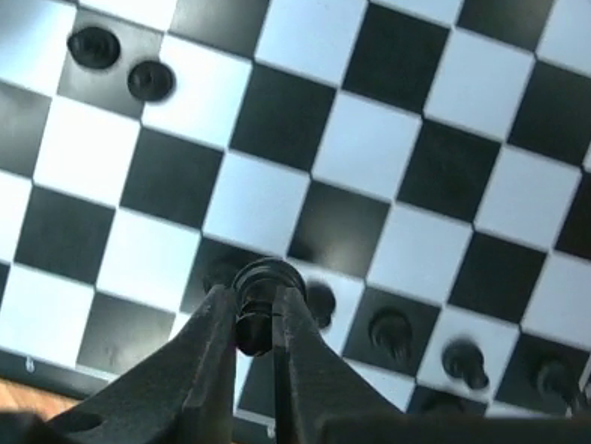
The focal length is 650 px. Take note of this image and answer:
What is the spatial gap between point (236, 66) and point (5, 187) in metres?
0.09

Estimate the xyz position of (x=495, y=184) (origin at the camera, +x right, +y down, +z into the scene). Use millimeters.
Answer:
(73, -14, 236)

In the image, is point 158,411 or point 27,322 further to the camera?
point 27,322

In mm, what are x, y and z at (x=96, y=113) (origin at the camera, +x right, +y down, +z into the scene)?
(-70, -38, 225)

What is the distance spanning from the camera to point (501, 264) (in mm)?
242

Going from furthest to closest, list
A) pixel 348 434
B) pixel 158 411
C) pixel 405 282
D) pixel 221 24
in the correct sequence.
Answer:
1. pixel 405 282
2. pixel 221 24
3. pixel 158 411
4. pixel 348 434

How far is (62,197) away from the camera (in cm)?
22.9

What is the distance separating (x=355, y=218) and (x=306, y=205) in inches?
0.74

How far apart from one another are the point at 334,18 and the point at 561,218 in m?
0.11

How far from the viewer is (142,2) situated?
21.9cm

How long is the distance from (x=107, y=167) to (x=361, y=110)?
0.09 metres

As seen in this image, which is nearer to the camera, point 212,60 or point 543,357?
point 212,60

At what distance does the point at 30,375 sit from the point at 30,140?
0.289 feet

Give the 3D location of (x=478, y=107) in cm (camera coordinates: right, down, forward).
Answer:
(6.5, -4.1, 23.1)

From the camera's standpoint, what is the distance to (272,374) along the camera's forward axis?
0.09m

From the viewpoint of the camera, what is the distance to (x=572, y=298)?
0.809 ft

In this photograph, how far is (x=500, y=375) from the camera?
251 millimetres

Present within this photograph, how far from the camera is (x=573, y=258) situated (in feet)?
0.80

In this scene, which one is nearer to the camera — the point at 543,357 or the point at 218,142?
the point at 218,142

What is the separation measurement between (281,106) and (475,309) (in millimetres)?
105

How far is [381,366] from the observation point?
247 millimetres

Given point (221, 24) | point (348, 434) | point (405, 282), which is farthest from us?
point (405, 282)

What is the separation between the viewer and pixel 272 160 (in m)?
0.23
